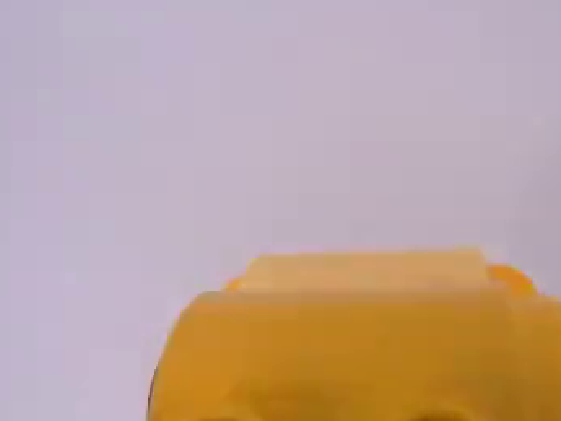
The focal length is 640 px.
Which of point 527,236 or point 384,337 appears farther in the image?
point 527,236

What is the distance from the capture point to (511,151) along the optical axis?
266 mm

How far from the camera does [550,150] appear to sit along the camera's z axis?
0.267 meters

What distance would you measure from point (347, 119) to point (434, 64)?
0.048 metres

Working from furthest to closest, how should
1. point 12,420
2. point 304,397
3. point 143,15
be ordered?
point 143,15 > point 12,420 > point 304,397

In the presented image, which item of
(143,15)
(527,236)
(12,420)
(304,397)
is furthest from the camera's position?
(143,15)

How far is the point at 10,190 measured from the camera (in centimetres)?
25.8

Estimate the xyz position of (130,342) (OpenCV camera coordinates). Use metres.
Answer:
(-0.054, 0.049, 0.240)

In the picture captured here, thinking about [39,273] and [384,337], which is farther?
[39,273]

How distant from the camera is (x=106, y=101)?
0.886ft

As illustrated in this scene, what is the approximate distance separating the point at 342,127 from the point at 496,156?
6.7 centimetres

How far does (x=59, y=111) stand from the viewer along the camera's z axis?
0.268m

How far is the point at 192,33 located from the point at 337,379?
0.780 ft

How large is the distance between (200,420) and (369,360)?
0.059ft

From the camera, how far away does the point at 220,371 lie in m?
0.067

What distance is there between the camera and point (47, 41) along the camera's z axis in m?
0.278

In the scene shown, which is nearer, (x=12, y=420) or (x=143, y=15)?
(x=12, y=420)

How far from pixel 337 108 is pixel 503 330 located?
21.4 cm

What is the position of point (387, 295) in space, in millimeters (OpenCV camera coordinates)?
(12, 9, 70)

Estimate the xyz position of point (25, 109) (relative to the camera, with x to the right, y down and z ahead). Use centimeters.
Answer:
(-9.7, -3.8, 26.8)

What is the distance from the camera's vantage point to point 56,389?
0.770 ft

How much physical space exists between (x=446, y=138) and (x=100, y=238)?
14.4 centimetres

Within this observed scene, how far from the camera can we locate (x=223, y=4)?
0.285 m
